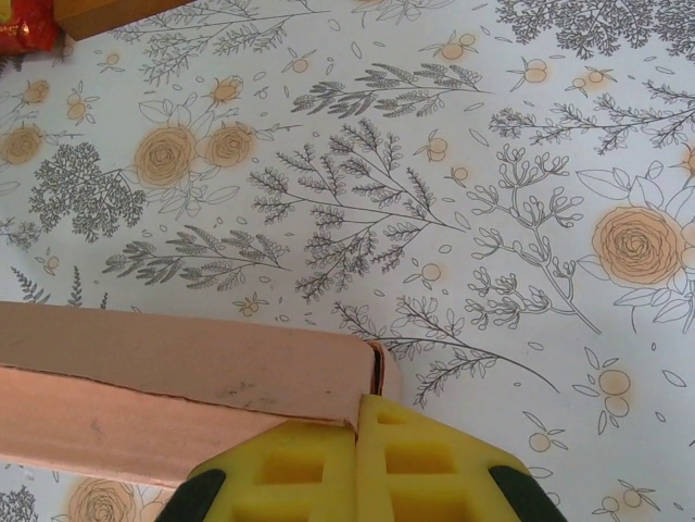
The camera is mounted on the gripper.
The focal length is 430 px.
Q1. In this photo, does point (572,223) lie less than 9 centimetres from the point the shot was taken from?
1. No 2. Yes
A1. 1. No

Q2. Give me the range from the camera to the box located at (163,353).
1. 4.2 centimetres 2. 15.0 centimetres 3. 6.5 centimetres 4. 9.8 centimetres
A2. 4. 9.8 centimetres

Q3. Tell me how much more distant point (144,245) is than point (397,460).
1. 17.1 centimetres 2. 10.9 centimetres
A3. 1. 17.1 centimetres

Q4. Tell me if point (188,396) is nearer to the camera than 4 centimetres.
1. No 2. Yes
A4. 1. No

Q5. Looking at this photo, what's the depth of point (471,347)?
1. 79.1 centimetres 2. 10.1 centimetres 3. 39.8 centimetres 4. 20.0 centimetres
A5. 4. 20.0 centimetres

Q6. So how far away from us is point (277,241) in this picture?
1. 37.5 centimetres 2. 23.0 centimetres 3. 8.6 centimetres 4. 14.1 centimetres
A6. 2. 23.0 centimetres

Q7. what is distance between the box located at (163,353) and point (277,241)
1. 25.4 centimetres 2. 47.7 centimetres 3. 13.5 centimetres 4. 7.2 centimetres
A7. 3. 13.5 centimetres

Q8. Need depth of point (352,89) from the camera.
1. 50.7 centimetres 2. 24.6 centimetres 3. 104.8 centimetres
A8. 2. 24.6 centimetres

